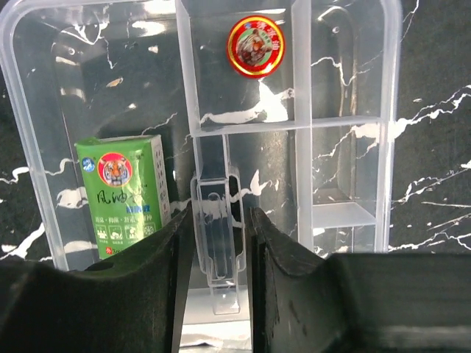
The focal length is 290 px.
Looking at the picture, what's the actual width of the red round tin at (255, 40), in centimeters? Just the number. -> 2.5
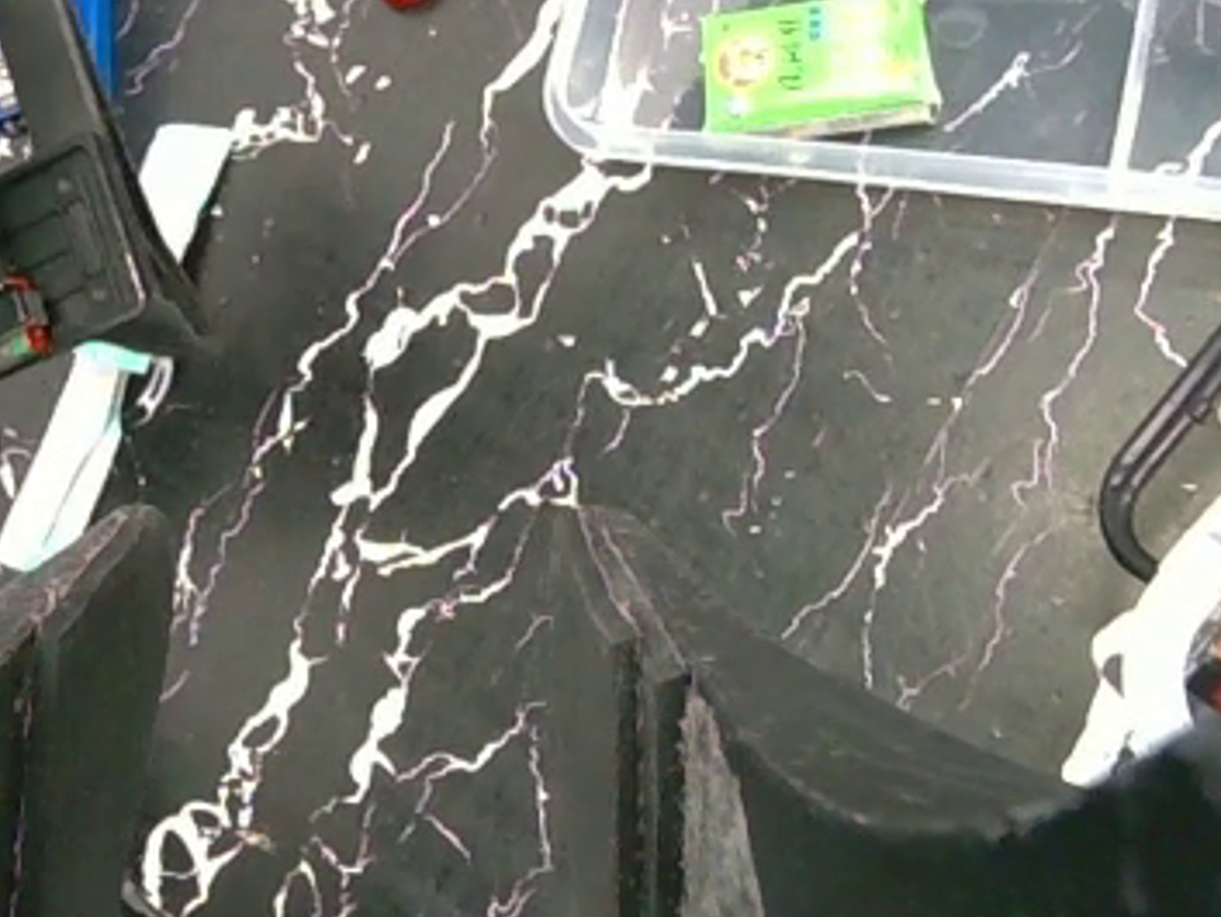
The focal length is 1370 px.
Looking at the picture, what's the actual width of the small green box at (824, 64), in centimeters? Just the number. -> 3.6
